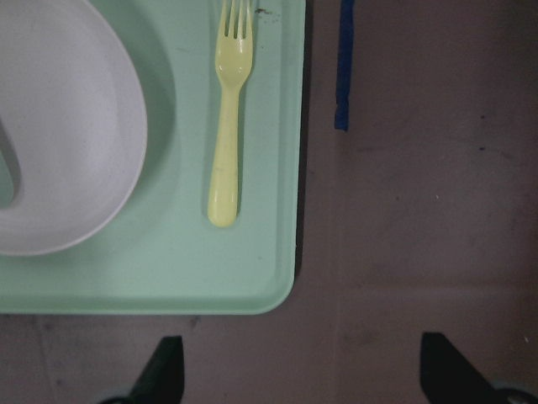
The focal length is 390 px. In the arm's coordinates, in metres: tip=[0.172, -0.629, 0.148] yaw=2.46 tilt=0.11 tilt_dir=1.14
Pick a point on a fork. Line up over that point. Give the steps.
Fork: at (234, 41)
Going straight down, the gripper lands at: (281, 236)
Offset right in the picture ≈ -0.031 m
Offset up in the picture ≈ 0.143 m
Picture right, in the arm's axes = (cos(yaw), sin(yaw)) = (cos(2.46), sin(2.46)) = (-0.777, 0.630)
Picture up, in the arm's axes = (-sin(yaw), cos(yaw)) = (-0.630, -0.777)
Move = offset right × picture right + offset up × picture up = -0.031 × (-0.777, 0.630) + 0.143 × (-0.630, -0.777) = (-0.066, -0.131) m
Goal = tip + move = (0.172, -0.629) + (-0.066, -0.131) = (0.106, -0.760) m
Distance to move = √((-0.066)² + (-0.131)²) = 0.147 m
Lined up before the move (within 0.02 m)? 0.147 ≥ 0.02, so no
